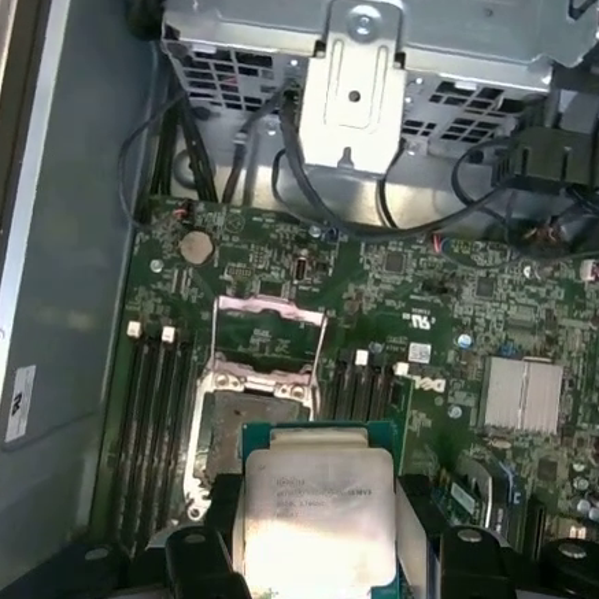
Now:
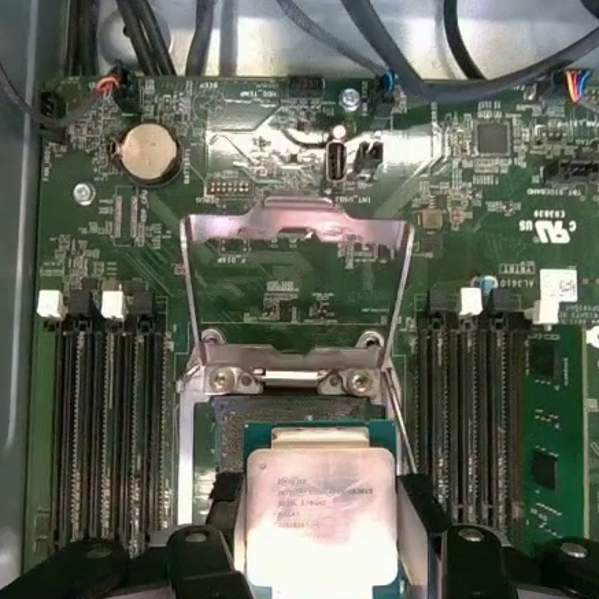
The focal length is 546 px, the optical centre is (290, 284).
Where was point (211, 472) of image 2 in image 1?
[209, 432]
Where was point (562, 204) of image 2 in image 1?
[429, 307]
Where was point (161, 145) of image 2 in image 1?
[204, 245]
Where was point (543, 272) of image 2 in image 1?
[412, 344]
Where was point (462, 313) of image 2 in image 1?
[356, 363]
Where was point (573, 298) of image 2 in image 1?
[426, 361]
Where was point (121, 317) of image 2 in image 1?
[171, 341]
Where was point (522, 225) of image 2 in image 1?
[404, 315]
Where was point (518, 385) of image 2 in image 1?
[383, 407]
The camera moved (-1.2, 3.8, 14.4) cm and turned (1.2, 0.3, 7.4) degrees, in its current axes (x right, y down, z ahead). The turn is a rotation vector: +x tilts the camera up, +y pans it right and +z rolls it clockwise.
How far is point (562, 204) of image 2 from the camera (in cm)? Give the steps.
In image 1: (429, 307)
Lens distortion: small
With the camera's turn undone = (429, 307) rotated by (-1.2, -0.3, -7.4) degrees = (429, 300)
Parallax in x = 429 - 562 = -133 px
Pixels from centre = 429 - 290 = 139 px
Depth = (focal length * move right - pixels from centre * move ahead) / parallax = (546 * (-1.2) - 139 * 14.4) / (-133) = (-655.2 - 2001.6) / (-133) = -2656.8 / (-133) = 20.0 cm
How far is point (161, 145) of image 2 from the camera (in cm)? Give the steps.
In image 1: (204, 245)
Lens distortion: small
With the camera's turn undone = (204, 245) rotated by (-1.2, -0.3, -7.4) degrees = (198, 268)
Parallax in y = 268 - 145 = 123 px
Pixels from centre = 268 - 284 = -16 px
Depth = (focal length * move down - pixels from centre * move ahead) / parallax = (546 * 3.8 - (-16) * 14.4) / 123 = (2074.8 - (-230.4)) / 123 = 2305.2 / 123 = 18.7 cm
